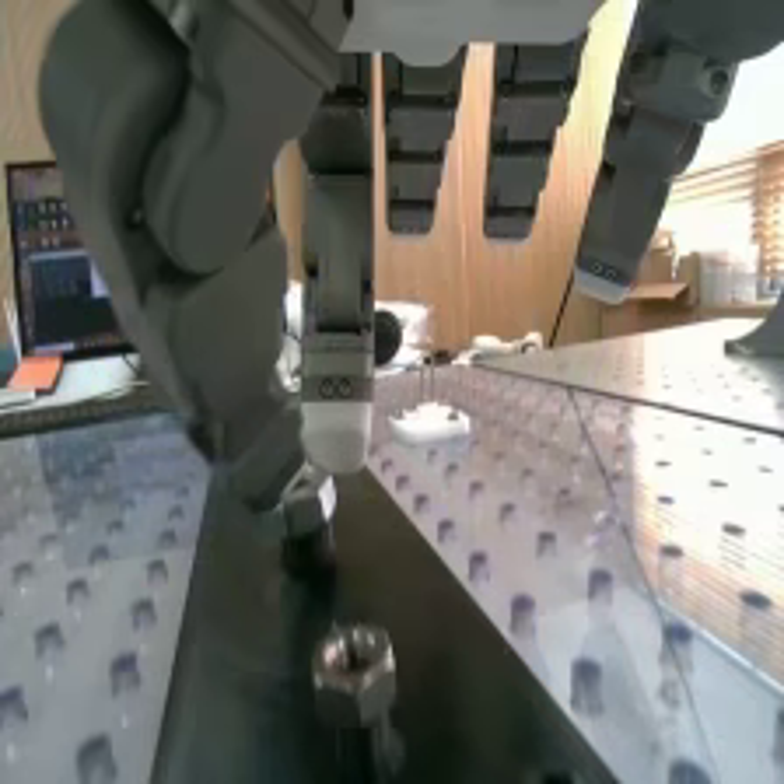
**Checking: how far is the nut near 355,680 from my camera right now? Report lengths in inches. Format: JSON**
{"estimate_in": 2.9}

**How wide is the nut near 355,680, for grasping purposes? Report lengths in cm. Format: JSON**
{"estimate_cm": 1.3}

